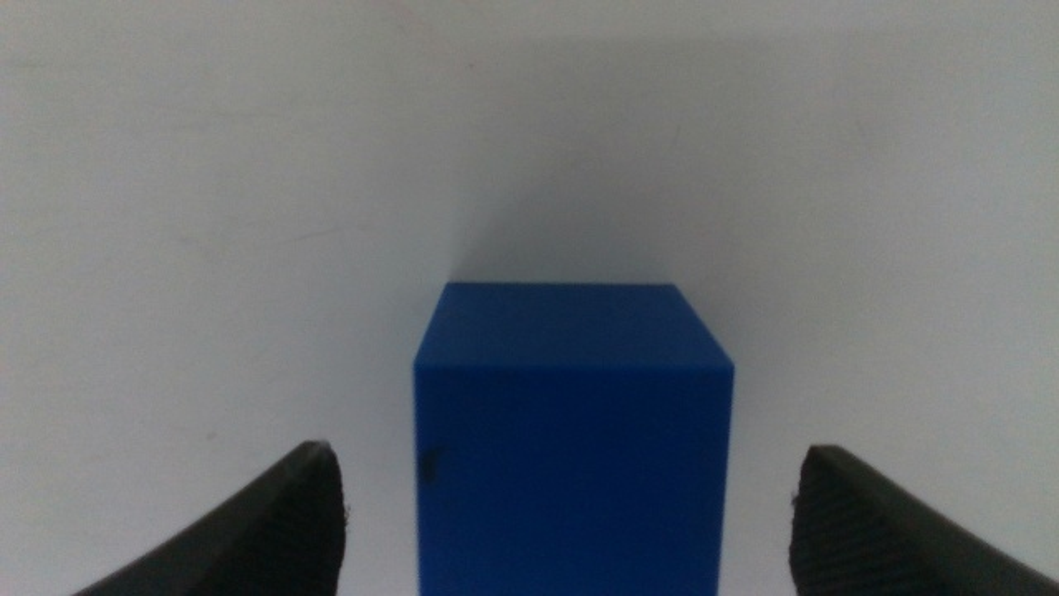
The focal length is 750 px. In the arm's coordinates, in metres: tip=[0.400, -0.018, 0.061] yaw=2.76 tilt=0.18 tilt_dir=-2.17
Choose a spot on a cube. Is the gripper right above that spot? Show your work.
Cube: pixel (570, 434)
Spot straight below the gripper: (564, 502)
Offset right in the picture ≈ 0.001 m
Offset up in the picture ≈ 0.011 m
Picture right, in the arm's axes = (cos(yaw), sin(yaw)) = (cos(2.76), sin(2.76)) = (-0.928, 0.372)
Picture up, in the arm's axes = (-sin(yaw), cos(yaw)) = (-0.372, -0.928)
Move = offset right × picture right + offset up × picture up = 0.001 × (-0.928, 0.372) + 0.011 × (-0.372, -0.928) = (-0.005, -0.010) m
Goal = tip + move = (0.400, -0.018) + (-0.005, -0.010) = (0.395, -0.028) m
Length of the move = √((-0.005)² + (-0.010)²) = 0.011 m
Lined up (within 0.02 m)? 0.011 < 0.02, so yes
